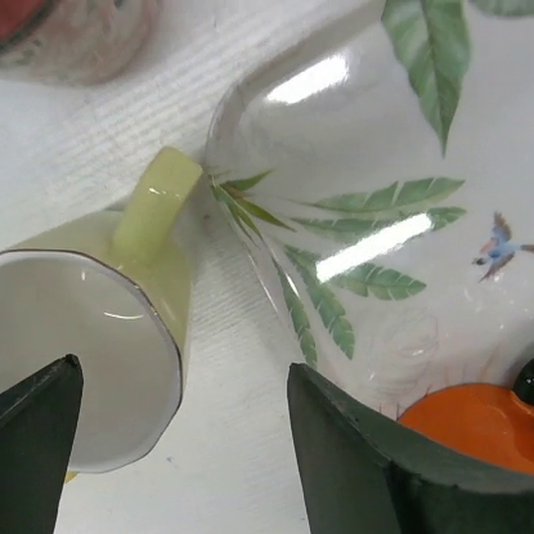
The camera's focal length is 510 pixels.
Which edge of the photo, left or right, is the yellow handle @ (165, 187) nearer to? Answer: left
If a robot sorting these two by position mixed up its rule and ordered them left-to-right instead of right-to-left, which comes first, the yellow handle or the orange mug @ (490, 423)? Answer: the yellow handle
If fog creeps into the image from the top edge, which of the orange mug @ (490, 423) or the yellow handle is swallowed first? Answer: the yellow handle
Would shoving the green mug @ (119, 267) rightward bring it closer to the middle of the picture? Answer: yes
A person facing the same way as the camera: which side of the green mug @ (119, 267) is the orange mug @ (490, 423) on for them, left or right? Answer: right
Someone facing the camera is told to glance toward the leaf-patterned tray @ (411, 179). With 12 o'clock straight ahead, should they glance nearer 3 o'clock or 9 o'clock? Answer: 9 o'clock
